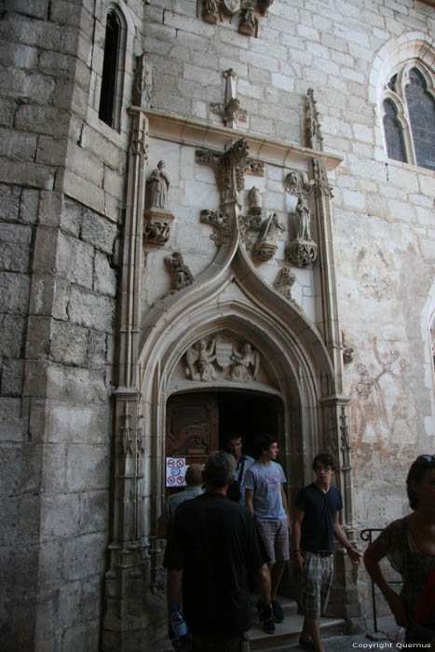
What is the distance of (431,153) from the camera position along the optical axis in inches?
298

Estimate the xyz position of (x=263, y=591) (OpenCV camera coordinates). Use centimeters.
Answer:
(23, 133, 242)

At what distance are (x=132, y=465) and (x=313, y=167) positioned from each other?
4078mm

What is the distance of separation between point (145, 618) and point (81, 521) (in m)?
0.98

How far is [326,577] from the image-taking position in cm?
368

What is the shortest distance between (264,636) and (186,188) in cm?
435

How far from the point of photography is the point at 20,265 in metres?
3.81

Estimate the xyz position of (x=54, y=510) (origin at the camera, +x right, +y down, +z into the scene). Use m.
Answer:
(-1.20, 1.36, 3.57)

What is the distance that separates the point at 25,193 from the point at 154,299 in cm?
152

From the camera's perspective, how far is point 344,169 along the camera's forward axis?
21.0ft

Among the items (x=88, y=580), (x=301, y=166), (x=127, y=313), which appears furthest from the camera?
(x=301, y=166)

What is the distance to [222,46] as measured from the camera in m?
6.05

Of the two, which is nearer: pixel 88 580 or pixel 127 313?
pixel 88 580

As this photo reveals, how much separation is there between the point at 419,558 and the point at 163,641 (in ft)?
9.31

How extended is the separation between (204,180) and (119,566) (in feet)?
13.0

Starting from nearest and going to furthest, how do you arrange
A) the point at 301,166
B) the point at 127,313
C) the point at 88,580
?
the point at 88,580, the point at 127,313, the point at 301,166

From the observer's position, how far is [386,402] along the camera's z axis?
5.72 m

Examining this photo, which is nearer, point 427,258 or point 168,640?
point 168,640

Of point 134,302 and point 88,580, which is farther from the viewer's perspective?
point 134,302

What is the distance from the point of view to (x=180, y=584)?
93.1 inches

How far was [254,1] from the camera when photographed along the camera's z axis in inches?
252

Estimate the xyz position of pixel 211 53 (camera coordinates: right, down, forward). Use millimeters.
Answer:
(-69, -3350, 5957)

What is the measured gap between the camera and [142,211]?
4805mm
